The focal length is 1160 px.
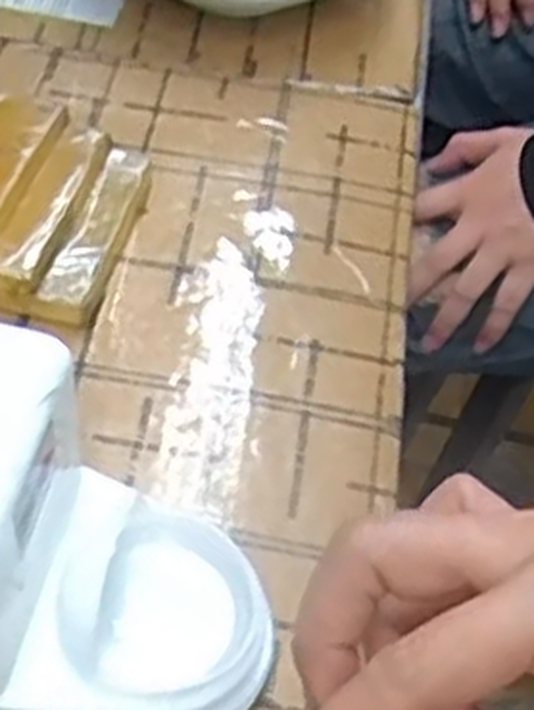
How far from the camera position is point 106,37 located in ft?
2.059

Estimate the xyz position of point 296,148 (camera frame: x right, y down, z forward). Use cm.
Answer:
(1.4, -10.2, 58.0)

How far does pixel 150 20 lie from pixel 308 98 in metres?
0.105

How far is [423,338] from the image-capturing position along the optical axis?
0.717 metres

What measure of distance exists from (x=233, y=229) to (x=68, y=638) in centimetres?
23.0

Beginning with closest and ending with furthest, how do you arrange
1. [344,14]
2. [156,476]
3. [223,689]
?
[223,689], [156,476], [344,14]

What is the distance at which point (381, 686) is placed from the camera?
0.241 m

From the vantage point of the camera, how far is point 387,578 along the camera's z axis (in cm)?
26.4

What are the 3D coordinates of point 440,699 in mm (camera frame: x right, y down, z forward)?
(36, 71, 240)

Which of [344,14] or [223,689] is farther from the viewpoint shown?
[344,14]

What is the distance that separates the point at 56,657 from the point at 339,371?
0.600ft

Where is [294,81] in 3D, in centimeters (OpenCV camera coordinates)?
(1.4, -14.4, 61.8)

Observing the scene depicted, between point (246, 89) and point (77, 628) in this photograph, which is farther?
point (246, 89)

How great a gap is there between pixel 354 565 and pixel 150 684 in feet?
0.446

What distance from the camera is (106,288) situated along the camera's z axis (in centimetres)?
50.6

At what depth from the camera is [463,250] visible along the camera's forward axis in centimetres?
68.9

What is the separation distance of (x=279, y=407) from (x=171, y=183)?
137mm

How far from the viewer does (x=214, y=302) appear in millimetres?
507

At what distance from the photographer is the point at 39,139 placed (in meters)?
0.511

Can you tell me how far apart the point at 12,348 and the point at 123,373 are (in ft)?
0.416

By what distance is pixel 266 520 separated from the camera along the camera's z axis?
1.464 ft

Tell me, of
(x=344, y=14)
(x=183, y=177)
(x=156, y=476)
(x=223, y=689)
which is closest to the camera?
(x=223, y=689)
